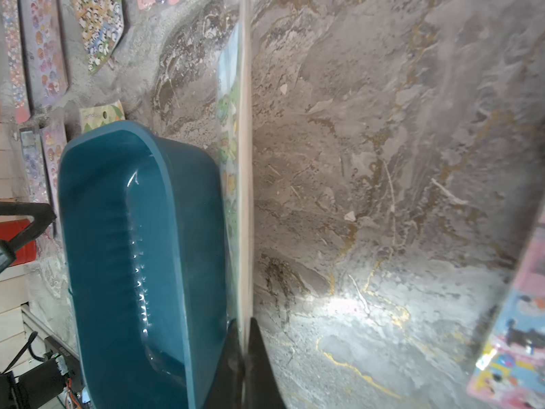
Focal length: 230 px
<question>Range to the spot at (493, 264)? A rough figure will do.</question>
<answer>Depth: 12 cm.</answer>
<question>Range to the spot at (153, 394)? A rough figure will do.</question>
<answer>Depth: 21 cm.</answer>
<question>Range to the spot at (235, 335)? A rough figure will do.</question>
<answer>Depth: 8 cm.</answer>
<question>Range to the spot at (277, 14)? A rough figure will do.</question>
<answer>Depth: 15 cm.</answer>
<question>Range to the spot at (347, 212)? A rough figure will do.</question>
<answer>Depth: 14 cm.</answer>
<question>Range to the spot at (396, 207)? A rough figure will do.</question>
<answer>Depth: 13 cm.</answer>
